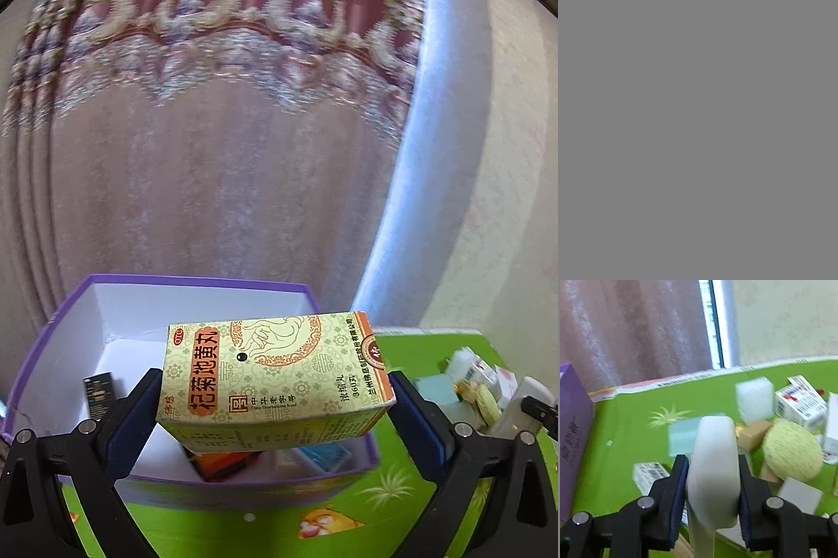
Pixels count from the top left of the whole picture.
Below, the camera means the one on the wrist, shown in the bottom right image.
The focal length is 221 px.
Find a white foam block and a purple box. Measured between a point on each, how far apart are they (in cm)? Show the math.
White foam block: pixel (713, 469), depth ≈ 9.4 cm
Purple box: pixel (565, 433), depth ≈ 27.6 cm
Gap across the image ≈ 21.6 cm
Depth gap = 27.6 − 9.4 = 18.2 cm
Distance = √(gap across the image² + depth gap²) = √(21.6² + 18.2²) = 28.2 cm
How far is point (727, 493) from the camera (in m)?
0.091
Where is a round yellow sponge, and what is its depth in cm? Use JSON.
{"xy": [791, 452], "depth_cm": 24.1}
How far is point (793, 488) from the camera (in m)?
0.212
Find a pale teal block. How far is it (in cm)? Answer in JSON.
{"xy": [681, 433], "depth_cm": 28.7}
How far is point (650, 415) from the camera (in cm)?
35.9
